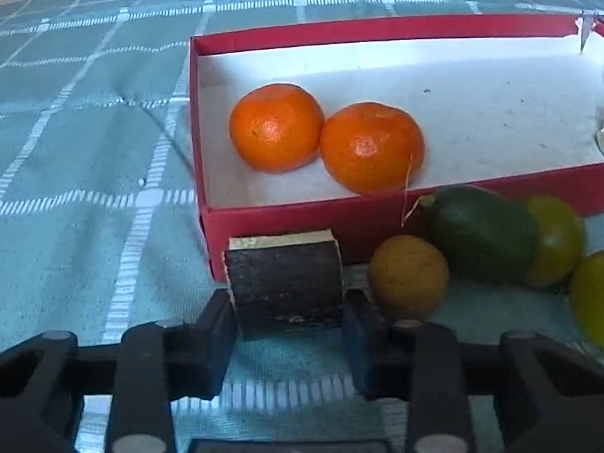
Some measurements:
The cut green fruit at <486, 235> is approximately 2.9 cm in width.
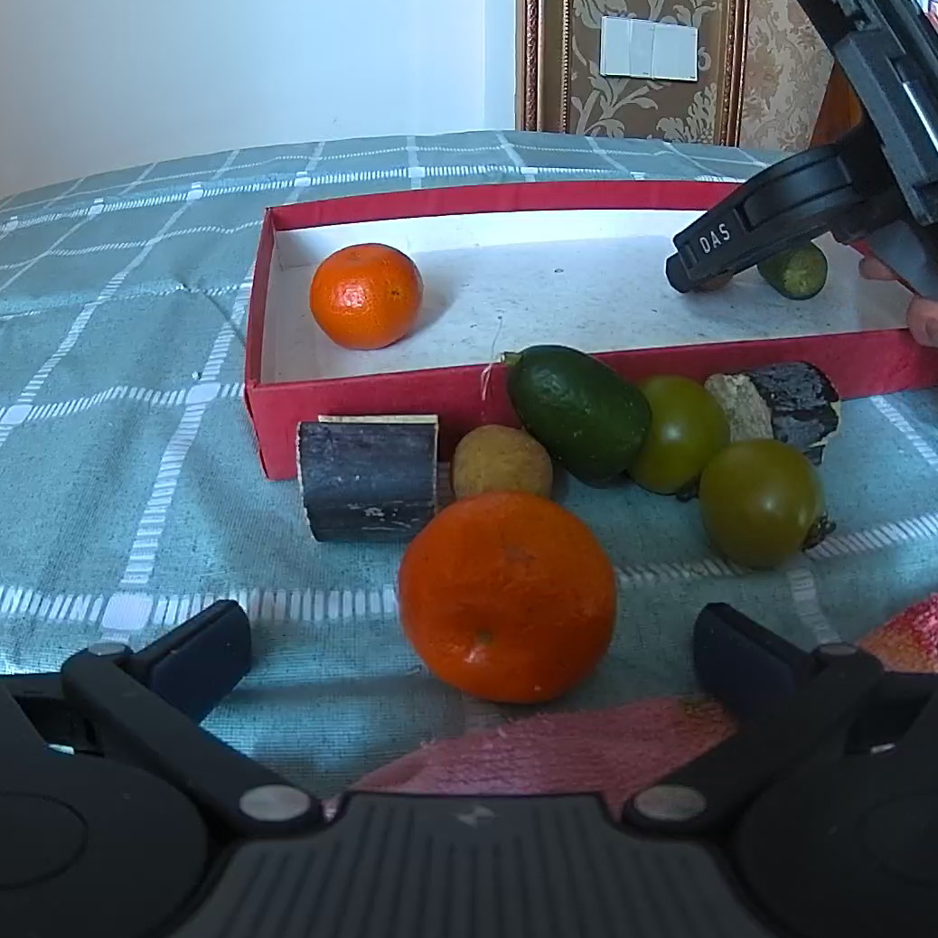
The orange at <509, 586> is approximately 4.3 cm in width.
